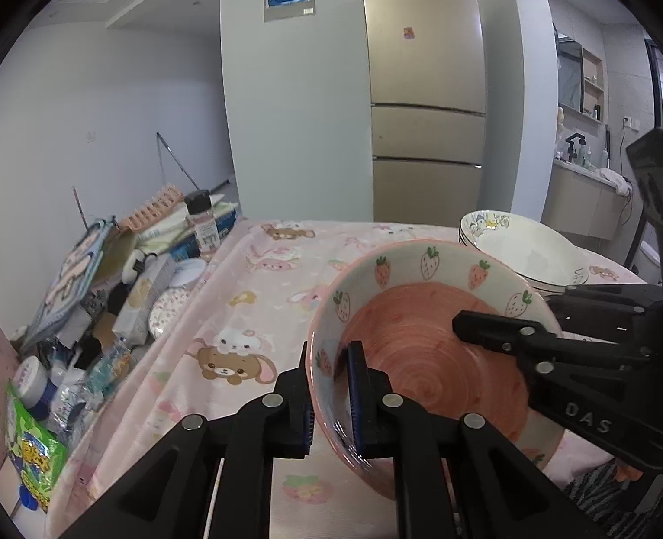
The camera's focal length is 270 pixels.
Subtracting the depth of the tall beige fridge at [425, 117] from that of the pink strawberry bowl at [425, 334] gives -0.813 metres.
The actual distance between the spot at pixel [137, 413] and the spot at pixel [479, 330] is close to 0.247 metres.
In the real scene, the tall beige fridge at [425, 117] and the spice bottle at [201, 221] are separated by 1.040 metres, point to point.
